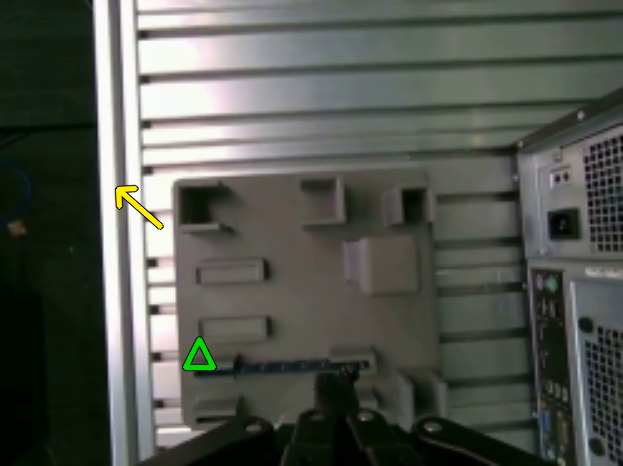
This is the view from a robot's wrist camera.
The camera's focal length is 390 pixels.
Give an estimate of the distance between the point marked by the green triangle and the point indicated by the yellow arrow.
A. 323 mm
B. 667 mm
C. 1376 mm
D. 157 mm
D
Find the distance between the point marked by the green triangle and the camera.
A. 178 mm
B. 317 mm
B
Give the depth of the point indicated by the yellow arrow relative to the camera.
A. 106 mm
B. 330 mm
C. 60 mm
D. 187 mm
B
